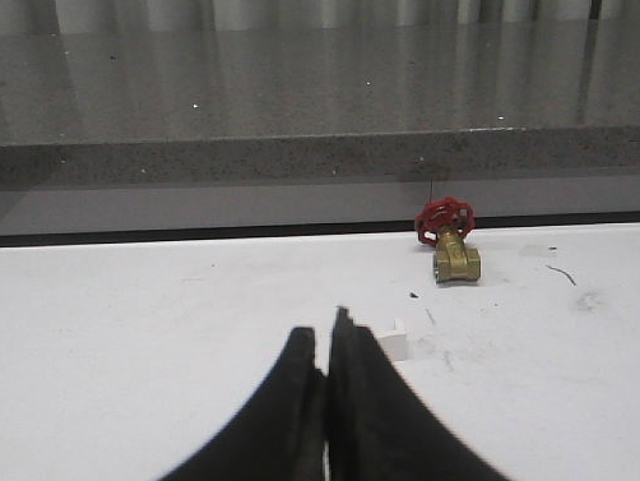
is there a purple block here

No

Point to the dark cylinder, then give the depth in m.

Dark cylinder not visible

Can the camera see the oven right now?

No

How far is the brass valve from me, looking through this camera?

0.486 metres

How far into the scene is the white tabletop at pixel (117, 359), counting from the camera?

0.423 metres

